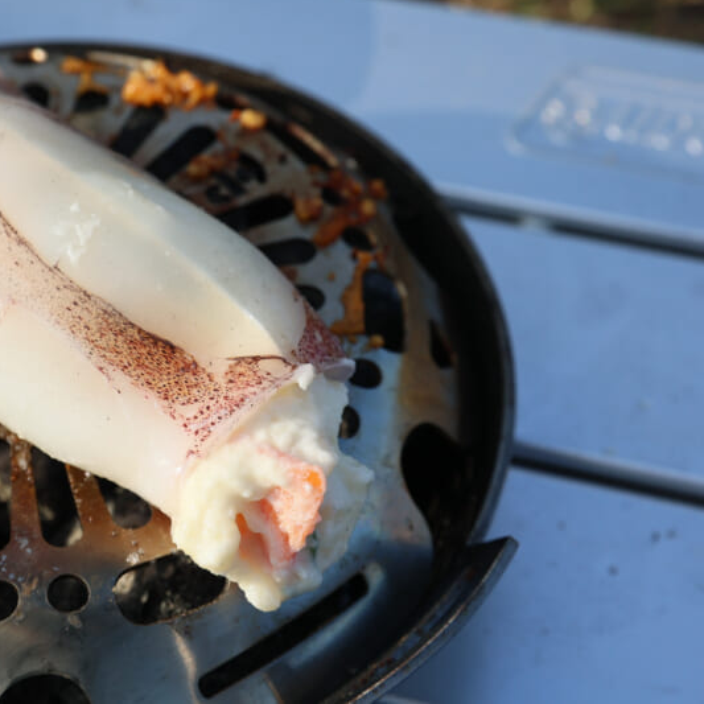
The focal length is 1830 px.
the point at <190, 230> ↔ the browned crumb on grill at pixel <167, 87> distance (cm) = 7.0
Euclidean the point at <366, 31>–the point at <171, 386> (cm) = 20.6
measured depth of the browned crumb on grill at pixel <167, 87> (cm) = 37.3
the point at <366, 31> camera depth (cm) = 48.2
